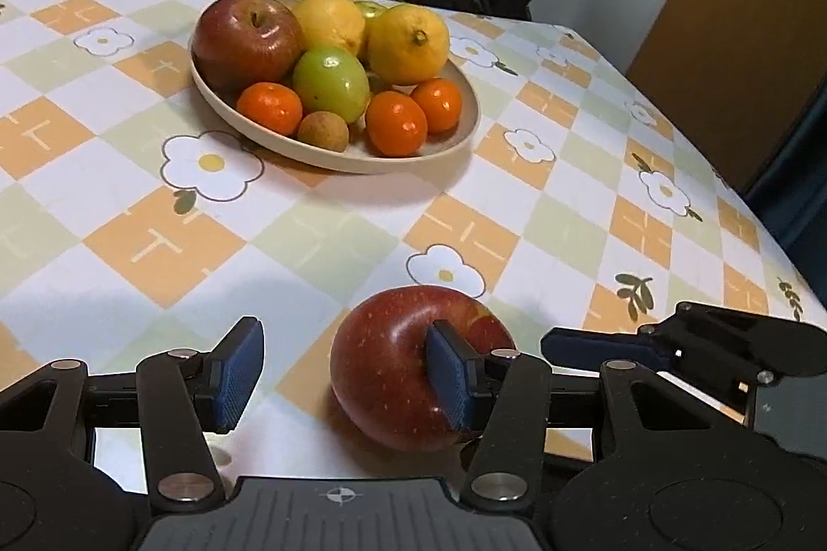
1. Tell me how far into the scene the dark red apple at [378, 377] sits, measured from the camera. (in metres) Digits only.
0.158
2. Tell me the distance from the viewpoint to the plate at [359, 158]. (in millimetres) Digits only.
276
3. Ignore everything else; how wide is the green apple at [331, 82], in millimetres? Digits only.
46
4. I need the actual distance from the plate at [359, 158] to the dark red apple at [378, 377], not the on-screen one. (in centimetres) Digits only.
14.1
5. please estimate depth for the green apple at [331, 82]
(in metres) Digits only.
0.296
